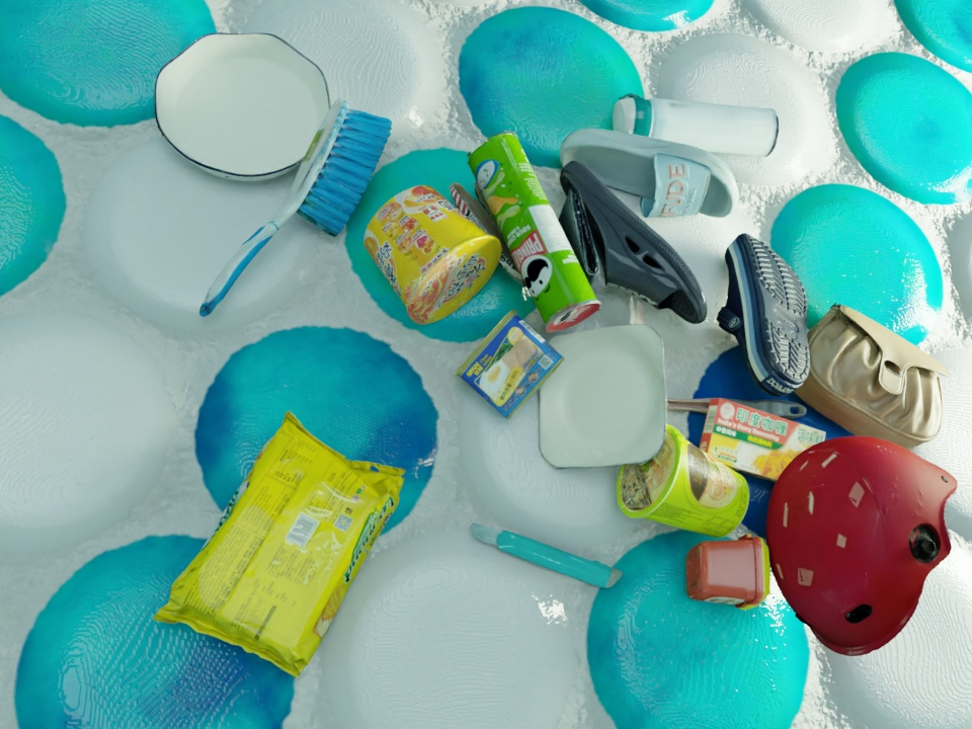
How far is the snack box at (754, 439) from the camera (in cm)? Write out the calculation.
Edge pixels: (708, 400), (825, 438)
Actual span across the view ≈ 15.0 cm
Span in the image = √((825 - 708)² + (438 - 400)²) = 123 px
Focal length ≈ 930 px
Depth = focal length · actual span / span in the image = 930 · 15.0 / 123 = 113.4 cm
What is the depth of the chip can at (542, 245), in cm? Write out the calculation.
Edge pixels: (484, 142), (576, 324)
Actual span across the view ≈ 24.0 cm
Span in the image = √((576 - 484)² + (324 - 142)²) = 204 px
Depth = focal length · actual span / span in the image = 930 · 24.0 / 204 = 109.4 cm
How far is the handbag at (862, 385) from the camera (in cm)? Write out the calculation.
Edge pixels: (808, 342), (941, 422)
Actual span across the view ≈ 19.8 cm
Span in the image = √((941 - 808)² + (422 - 342)²) = 155 px
Depth = focal length · actual span / span in the image = 930 · 19.8 / 155 = 118.8 cm
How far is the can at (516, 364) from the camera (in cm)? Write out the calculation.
Edge pixels: (538, 333), (481, 397)
Actual span across the view ≈ 10.0 cm
Span in the image = √((538 - 481)² + (397 - 333)²) = 86 px
Depth = focal length · actual span / span in the image = 930 · 10.0 / 86 = 108.1 cm
